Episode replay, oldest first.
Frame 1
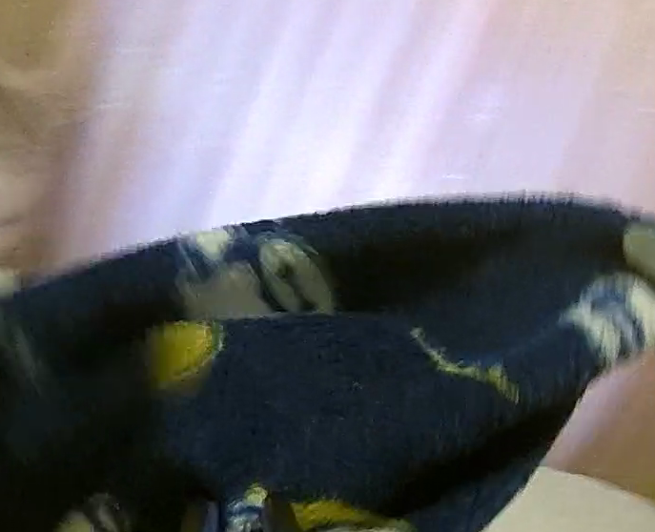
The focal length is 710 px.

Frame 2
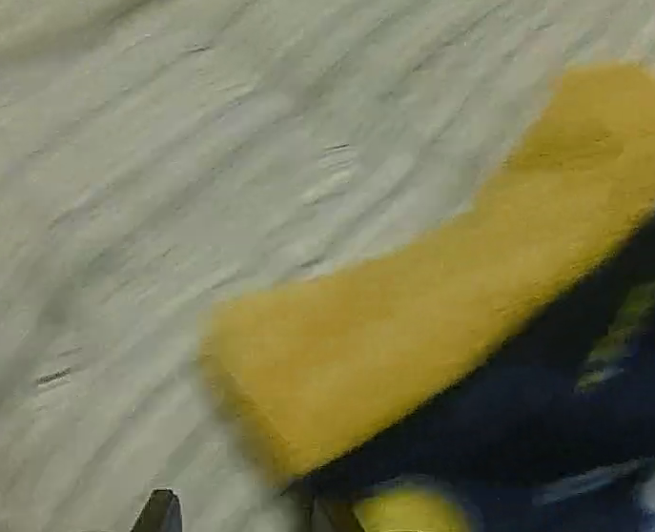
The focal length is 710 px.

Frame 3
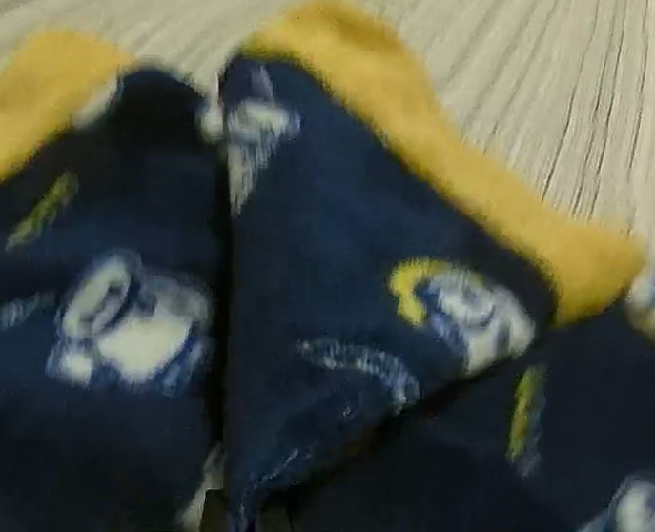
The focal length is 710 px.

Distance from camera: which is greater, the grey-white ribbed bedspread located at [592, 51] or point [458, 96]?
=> the grey-white ribbed bedspread located at [592, 51]
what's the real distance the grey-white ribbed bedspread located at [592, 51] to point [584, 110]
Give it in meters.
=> 0.10 m
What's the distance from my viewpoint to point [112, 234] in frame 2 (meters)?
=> 0.24 m
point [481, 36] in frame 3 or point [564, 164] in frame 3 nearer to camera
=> point [564, 164] in frame 3
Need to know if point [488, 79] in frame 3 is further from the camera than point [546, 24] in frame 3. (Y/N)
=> N
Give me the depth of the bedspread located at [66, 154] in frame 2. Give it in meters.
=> 0.25 m
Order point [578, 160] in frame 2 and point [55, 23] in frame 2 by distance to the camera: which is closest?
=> point [578, 160] in frame 2
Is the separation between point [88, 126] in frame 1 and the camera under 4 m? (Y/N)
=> Y
